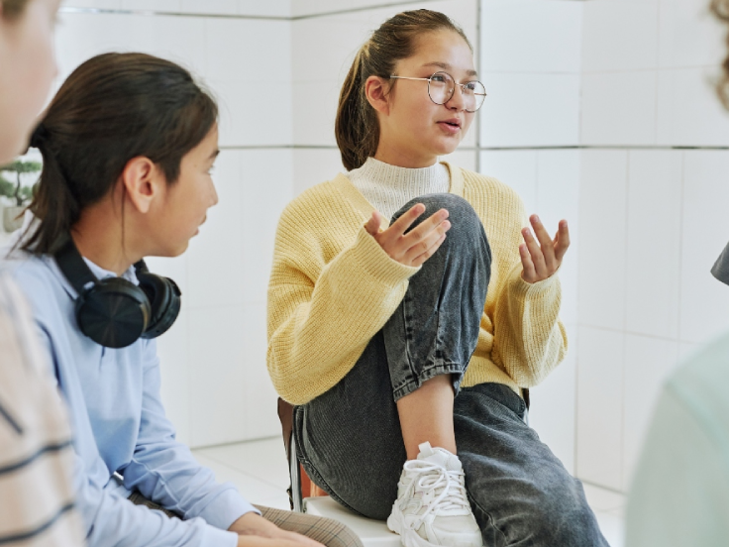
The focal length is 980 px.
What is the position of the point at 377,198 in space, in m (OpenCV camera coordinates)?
(0.03, -0.15, 1.91)

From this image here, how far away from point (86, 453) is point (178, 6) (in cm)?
232

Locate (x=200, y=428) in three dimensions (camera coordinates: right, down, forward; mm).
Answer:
(-574, 543, 3424)

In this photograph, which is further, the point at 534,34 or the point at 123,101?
the point at 534,34

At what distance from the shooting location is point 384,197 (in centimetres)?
192

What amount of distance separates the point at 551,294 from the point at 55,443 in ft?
3.97

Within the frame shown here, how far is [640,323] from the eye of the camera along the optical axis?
2819 millimetres

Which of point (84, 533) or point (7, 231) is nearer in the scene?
point (84, 533)

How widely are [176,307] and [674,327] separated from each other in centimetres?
174

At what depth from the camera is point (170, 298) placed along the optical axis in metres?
1.37

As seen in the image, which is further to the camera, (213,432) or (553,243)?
(213,432)

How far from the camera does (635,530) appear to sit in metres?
0.67

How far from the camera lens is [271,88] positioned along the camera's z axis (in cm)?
344

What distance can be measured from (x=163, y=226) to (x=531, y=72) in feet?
5.68

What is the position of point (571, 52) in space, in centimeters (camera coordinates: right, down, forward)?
(60, -65, 288)

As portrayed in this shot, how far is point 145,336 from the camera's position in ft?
4.48

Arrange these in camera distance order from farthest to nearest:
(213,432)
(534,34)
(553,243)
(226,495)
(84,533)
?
(213,432) > (534,34) > (553,243) > (226,495) > (84,533)

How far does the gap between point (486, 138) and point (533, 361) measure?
1119 millimetres

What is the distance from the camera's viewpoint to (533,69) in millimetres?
2810

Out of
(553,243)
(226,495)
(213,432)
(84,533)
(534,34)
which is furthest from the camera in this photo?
(213,432)

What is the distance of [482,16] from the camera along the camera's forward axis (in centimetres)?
268

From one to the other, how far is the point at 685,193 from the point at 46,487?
2.31 meters

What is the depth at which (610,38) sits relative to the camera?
281 centimetres
